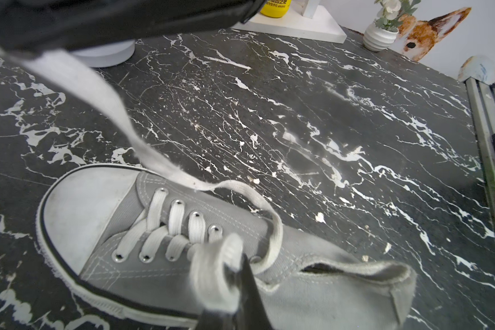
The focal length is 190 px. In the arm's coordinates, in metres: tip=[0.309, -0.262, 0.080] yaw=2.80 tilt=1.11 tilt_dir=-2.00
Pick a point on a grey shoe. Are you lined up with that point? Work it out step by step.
Grey shoe: at (321, 290)
Where the gripper would land if lowered straight down: (220, 278)
Gap right in the image ~ 0.066 m
Gap up in the image ~ -0.009 m
Image right, in the arm's axes = (cos(yaw), sin(yaw)) = (cos(2.80), sin(2.80)) = (-0.942, 0.335)
Image up, in the arm's axes = (-sin(yaw), cos(yaw)) = (-0.335, -0.942)
Move = gap right * image right + gap up * image up = 0.066 * (-0.942, 0.335) + (-0.009) * (-0.335, -0.942) = (-0.059, 0.031) m
Target = tip + move = (0.309, -0.262) + (-0.059, 0.031) = (0.250, -0.231) m
Length of the move = sqrt((-0.059)**2 + 0.031**2) = 0.067 m
Lined up (within 0.02 m)? 0.067 >= 0.02, so no
